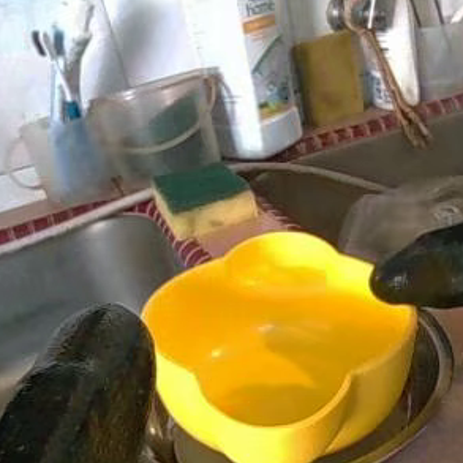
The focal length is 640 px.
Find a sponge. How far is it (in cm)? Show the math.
Position in the image: (206, 199)
Edges: (161, 210), (250, 191)
Span in pixels = sqrt((250 - 161)**2 + (210 - 191)**2) = 91 px
Real span ~ 7.2 cm
Depth = focal length * real span / span in pixels = 640 * 7.2 / 91 = 50.6 cm
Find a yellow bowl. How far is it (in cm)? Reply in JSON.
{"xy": [283, 361], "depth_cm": 28.7}
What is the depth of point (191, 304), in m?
0.285
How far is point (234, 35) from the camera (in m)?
0.584
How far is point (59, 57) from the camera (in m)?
0.553
